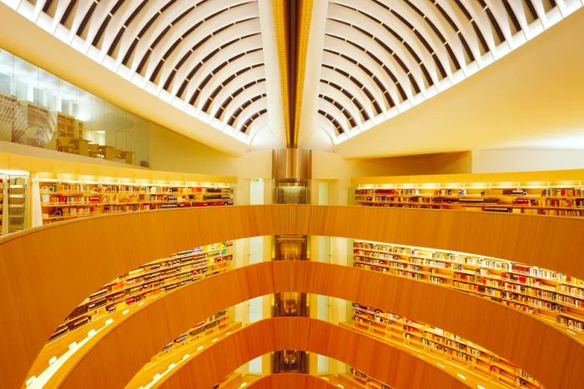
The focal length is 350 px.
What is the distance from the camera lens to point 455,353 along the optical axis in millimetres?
8492

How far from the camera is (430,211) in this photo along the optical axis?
784cm

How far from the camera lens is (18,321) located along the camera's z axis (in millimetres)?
2445

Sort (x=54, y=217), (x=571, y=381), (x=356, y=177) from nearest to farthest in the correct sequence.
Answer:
1. (x=571, y=381)
2. (x=54, y=217)
3. (x=356, y=177)

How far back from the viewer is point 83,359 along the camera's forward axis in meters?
4.29

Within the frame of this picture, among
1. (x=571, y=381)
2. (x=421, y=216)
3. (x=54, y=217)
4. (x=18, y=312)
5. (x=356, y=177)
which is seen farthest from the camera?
(x=356, y=177)

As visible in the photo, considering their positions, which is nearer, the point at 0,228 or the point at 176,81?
the point at 0,228

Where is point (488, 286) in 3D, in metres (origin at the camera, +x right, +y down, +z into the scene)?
(4.46, 2.10, 7.86)

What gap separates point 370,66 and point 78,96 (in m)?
7.93

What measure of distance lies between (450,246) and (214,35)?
8.17 m

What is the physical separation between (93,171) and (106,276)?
11.5 feet

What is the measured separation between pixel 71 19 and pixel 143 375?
24.2 ft

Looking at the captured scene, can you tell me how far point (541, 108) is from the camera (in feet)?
22.6

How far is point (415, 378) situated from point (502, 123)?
6504 millimetres

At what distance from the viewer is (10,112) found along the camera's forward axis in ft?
19.1

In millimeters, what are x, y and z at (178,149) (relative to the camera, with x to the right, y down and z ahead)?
(-4578, -1825, 14016)

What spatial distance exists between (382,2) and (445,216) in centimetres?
517

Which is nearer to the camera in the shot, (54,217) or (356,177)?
(54,217)

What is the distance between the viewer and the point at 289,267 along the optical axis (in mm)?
11570

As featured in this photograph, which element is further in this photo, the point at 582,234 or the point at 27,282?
the point at 582,234

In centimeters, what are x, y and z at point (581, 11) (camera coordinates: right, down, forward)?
(366, -232, 438)

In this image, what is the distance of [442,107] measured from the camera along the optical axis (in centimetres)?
838

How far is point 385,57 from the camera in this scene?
980 centimetres
